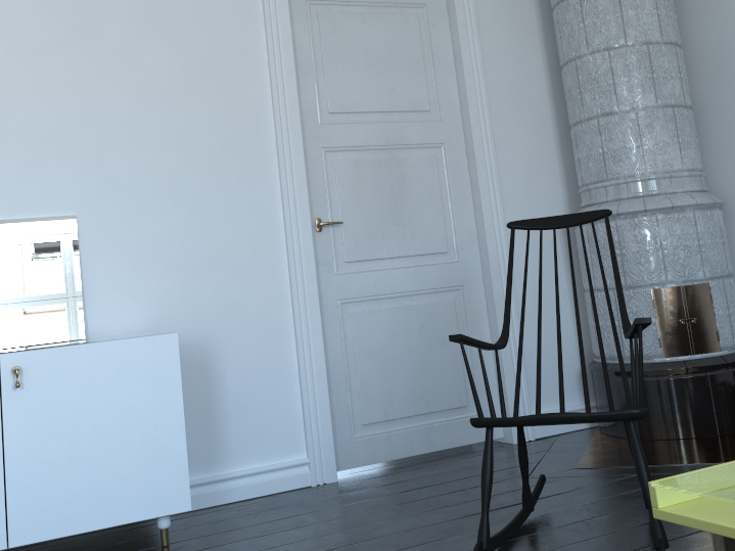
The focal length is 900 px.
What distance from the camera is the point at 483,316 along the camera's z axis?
4554 millimetres

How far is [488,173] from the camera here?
14.9ft

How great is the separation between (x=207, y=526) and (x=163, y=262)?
3.50 feet

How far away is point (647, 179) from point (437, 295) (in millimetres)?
1143

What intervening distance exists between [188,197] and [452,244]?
4.47 feet

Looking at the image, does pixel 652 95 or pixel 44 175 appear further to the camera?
pixel 652 95

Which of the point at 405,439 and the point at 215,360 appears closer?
the point at 215,360

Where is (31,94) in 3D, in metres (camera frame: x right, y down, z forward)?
(-1.39, -0.74, 3.64)

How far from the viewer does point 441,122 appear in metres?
4.52

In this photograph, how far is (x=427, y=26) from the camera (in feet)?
14.9

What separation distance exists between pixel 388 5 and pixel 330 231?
47.6 inches

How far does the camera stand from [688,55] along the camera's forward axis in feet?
14.9

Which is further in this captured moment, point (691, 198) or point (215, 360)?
point (691, 198)

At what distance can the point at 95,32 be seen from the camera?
148 inches

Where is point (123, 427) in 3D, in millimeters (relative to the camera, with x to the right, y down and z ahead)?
(-842, 517, 3199)

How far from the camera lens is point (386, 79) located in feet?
14.5

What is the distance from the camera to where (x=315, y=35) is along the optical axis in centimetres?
427

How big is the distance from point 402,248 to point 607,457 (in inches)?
51.0

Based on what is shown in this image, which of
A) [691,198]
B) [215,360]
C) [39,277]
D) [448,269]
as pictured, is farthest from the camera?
[448,269]

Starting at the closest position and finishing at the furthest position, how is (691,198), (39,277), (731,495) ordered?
(39,277)
(691,198)
(731,495)

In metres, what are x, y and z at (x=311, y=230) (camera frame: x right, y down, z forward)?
(-0.26, -0.21, 4.10)

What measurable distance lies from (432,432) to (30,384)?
6.52 ft

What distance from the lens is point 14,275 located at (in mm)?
3565
